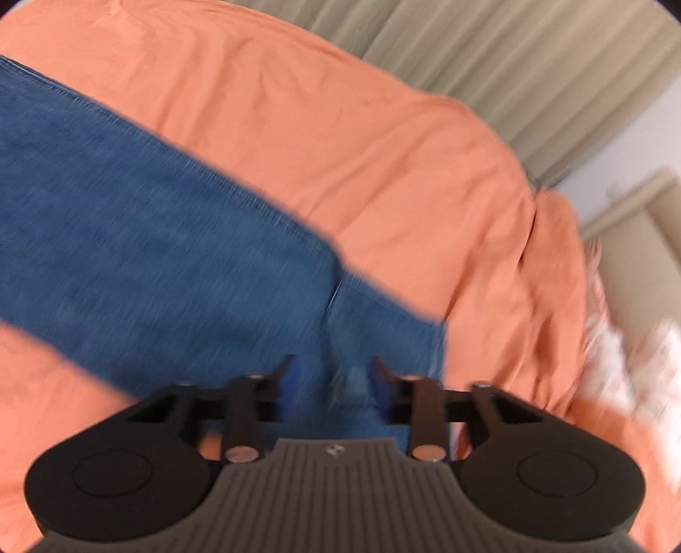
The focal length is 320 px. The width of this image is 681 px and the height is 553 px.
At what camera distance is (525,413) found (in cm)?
7.0

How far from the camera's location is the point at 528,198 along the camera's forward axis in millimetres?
541

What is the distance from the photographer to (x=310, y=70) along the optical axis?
455 mm

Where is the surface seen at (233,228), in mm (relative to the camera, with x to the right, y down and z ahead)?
(-87, -48, 238)

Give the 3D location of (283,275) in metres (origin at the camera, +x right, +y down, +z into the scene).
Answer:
(-0.046, -0.011, 0.240)

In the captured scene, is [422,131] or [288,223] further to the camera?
[422,131]

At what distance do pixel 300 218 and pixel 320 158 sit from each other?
103mm

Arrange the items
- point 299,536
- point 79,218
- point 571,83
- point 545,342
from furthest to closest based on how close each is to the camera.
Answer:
point 571,83 > point 545,342 > point 79,218 > point 299,536

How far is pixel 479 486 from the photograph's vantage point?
0.04 metres

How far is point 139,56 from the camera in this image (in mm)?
280

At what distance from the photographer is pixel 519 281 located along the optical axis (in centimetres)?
37.5

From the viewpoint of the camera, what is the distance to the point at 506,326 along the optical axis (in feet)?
1.05

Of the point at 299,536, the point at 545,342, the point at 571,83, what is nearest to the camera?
the point at 299,536

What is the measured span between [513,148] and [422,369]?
59.46 inches

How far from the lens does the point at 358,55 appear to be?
105.7 centimetres

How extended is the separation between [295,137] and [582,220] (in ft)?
4.83

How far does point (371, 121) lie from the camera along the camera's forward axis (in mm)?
436

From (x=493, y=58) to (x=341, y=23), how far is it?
0.65 meters

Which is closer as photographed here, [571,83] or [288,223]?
[288,223]

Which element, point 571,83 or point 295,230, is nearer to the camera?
point 295,230

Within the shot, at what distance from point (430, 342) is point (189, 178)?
26.2 centimetres

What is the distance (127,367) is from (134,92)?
1.020 ft

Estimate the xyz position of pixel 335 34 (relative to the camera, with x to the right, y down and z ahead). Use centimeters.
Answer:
(-3.5, -104.5, 98.4)
